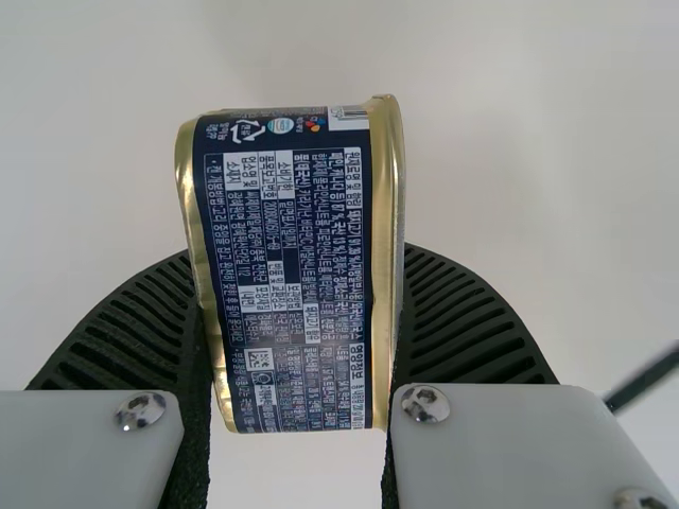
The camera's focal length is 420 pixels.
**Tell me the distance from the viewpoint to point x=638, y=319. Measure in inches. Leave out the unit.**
11.5

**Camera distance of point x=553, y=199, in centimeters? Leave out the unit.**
25.6

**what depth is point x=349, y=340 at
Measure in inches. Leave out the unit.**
3.8

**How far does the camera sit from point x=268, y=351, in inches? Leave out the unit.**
3.8

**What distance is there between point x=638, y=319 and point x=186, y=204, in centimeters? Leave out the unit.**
32.3

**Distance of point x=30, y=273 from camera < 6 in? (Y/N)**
N

